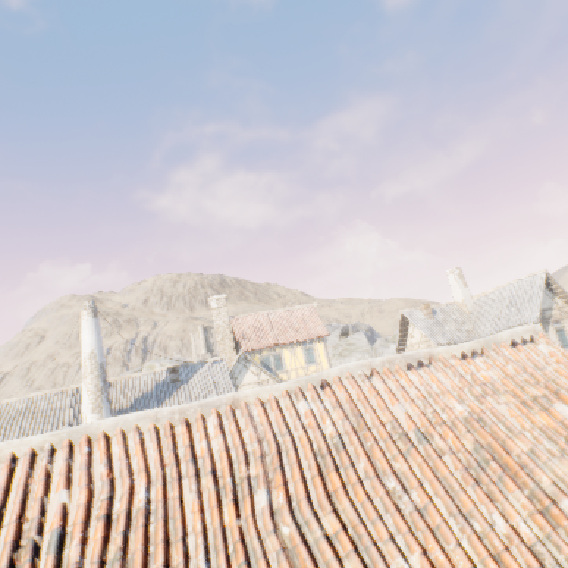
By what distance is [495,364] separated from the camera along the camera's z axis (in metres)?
6.88

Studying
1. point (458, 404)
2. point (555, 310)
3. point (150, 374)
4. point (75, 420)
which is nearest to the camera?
point (458, 404)

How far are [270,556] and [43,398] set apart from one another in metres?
23.0

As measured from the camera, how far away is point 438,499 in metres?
5.03

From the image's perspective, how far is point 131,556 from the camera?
4.58 meters

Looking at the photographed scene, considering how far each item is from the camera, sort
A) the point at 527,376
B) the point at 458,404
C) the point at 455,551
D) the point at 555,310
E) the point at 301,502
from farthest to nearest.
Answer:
the point at 555,310 → the point at 527,376 → the point at 458,404 → the point at 301,502 → the point at 455,551

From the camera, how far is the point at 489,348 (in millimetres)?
7204

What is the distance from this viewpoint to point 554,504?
16.1 ft

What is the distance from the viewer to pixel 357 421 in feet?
19.5

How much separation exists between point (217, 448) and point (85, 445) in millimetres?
1490

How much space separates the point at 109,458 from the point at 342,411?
8.99ft

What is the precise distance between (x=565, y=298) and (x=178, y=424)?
30565 mm

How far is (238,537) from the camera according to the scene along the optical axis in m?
4.66

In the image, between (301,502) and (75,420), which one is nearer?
(301,502)

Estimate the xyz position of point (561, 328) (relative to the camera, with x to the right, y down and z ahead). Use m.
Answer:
(17.34, 2.79, 28.92)

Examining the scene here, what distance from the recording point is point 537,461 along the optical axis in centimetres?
542

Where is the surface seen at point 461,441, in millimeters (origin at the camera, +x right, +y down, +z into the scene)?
(2126, 1869, 5696)

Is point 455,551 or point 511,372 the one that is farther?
point 511,372

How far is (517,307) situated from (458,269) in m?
6.19

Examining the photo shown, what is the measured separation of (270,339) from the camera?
35.7 meters

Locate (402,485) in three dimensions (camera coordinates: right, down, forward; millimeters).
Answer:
(1282, 2144, 5181)

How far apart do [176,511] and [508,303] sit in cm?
3012

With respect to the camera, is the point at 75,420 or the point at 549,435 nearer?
the point at 549,435
